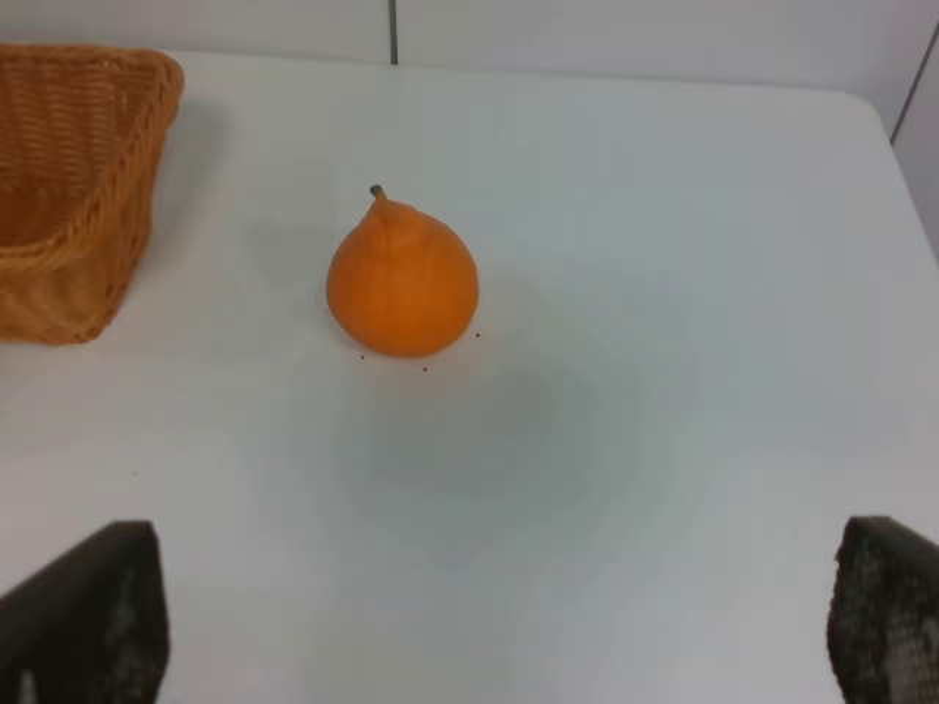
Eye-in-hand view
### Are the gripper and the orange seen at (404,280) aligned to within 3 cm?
no

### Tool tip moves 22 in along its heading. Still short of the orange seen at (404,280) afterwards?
no

